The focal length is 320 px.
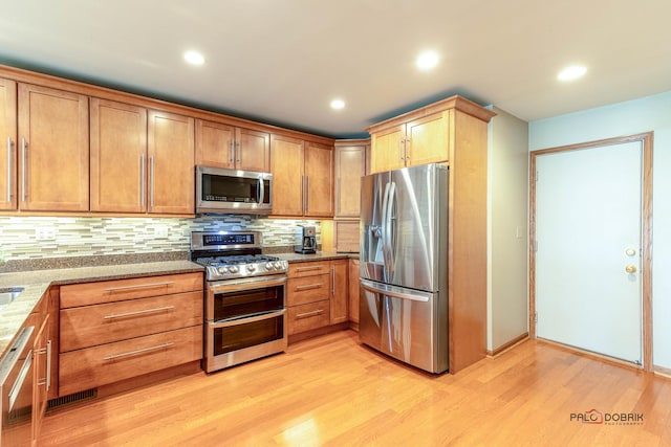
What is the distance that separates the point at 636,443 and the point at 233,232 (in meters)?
3.36

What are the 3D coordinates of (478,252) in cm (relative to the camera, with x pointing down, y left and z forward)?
(27, -130, 289)

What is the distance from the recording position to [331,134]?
409 centimetres

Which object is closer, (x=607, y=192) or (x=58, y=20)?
(x=58, y=20)

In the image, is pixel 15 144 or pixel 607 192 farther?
pixel 607 192

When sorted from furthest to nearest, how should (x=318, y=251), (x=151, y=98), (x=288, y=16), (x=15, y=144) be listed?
(x=318, y=251) → (x=151, y=98) → (x=15, y=144) → (x=288, y=16)

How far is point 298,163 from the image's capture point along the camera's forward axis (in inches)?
142

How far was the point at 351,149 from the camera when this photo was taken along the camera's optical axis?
3881 mm

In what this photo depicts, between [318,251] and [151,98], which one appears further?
[318,251]

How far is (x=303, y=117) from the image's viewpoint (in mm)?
3396

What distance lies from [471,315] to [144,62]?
3.24 meters

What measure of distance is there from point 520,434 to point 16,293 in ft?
10.1

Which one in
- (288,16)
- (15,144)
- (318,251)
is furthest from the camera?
(318,251)

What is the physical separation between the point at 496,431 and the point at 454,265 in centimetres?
116

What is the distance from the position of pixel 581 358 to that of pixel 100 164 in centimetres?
449

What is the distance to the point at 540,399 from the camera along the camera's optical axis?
226 cm

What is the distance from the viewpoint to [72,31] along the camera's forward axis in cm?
186

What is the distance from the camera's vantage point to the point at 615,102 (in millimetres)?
2828

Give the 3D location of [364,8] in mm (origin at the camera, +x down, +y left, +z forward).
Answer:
(-1116, -150, 1646)

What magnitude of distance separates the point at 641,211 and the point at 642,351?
1.20 m

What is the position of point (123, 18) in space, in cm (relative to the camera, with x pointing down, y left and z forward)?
(-113, 116, 174)

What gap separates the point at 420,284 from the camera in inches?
103

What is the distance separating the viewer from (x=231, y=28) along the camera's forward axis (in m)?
1.83
